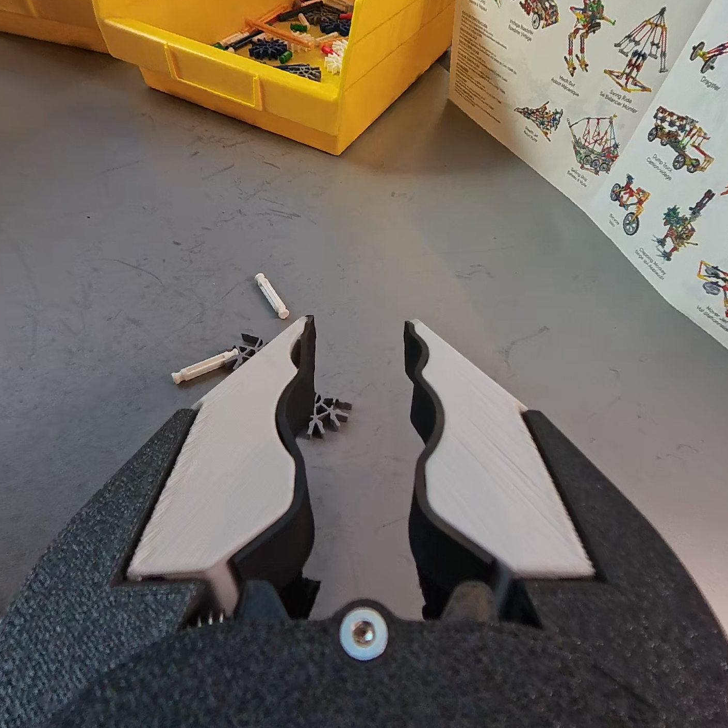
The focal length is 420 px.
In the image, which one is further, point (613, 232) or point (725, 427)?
point (613, 232)

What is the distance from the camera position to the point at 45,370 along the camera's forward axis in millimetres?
201

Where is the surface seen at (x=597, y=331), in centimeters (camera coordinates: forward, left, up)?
(24.9, -13.9, 1.9)

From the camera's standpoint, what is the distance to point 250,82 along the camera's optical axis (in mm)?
292

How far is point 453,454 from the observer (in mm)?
83

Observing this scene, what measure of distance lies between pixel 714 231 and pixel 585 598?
0.27 meters

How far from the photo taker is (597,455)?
0.20m

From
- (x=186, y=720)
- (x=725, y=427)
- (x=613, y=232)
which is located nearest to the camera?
(x=186, y=720)

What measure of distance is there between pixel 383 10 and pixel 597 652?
346mm

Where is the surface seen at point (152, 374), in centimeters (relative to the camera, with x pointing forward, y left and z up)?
(20.6, 10.5, -0.5)

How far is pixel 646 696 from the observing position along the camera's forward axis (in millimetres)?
49

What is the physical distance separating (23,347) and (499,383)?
9.59 inches

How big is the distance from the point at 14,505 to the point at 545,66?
39.8cm

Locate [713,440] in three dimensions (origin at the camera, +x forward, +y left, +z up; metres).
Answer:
(0.214, -0.180, -0.040)

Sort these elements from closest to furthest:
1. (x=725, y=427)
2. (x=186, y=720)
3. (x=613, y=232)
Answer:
(x=186, y=720)
(x=725, y=427)
(x=613, y=232)

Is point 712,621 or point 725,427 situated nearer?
point 712,621

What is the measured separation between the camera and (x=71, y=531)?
67 millimetres

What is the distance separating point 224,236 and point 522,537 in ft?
0.83

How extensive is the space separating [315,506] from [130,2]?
0.40 metres

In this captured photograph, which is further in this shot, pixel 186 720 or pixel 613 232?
pixel 613 232

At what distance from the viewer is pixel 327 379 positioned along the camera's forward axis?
0.701 ft

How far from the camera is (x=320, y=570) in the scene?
0.537ft

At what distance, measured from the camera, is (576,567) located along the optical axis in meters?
0.06
